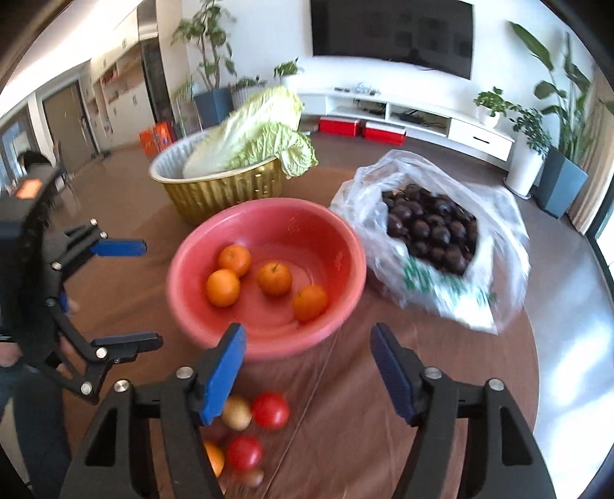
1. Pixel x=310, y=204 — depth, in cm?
I'd estimate 27.0 cm.
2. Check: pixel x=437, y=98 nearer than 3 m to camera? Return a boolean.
true
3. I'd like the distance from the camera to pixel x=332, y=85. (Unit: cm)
Close to 162.9 cm.
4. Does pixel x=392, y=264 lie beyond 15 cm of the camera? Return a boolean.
true
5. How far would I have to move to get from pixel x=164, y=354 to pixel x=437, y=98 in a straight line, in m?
My estimate is 2.240 m.
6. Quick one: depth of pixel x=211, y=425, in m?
Roughly 0.164 m.
